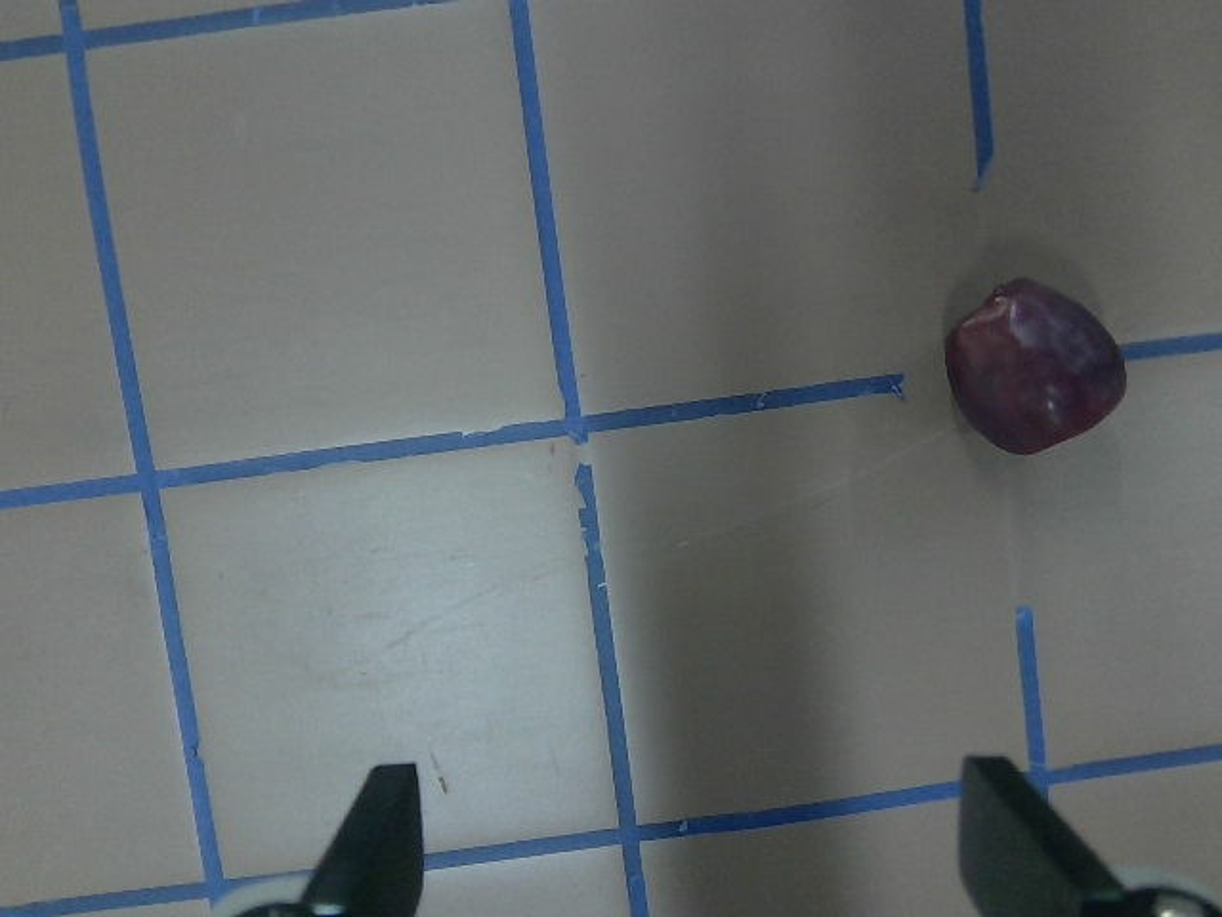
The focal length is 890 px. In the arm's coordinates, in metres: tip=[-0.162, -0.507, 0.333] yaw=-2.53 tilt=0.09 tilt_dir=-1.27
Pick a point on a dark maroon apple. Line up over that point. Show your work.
Dark maroon apple: at (1033, 362)
Where the gripper would land: (627, 547)
Offset right in the image ≈ 0.202 m
Offset up in the image ≈ 0.094 m
Image right, in the arm's axes = (cos(yaw), sin(yaw)) = (cos(-2.53), sin(-2.53)) = (-0.819, -0.574)
Image up, in the arm's axes = (-sin(yaw), cos(yaw)) = (0.574, -0.819)
Move = offset right × image right + offset up × image up = 0.202 × (-0.819, -0.574) + 0.094 × (0.574, -0.819) = (-0.111, -0.193) m
New position = tip + move = (-0.162, -0.507) + (-0.111, -0.193) = (-0.273, -0.700) m
Distance to move = √((-0.111)² + (-0.193)²) = 0.223 m
Lined up already (within 0.02 m)? 0.223 ≥ 0.02, so no
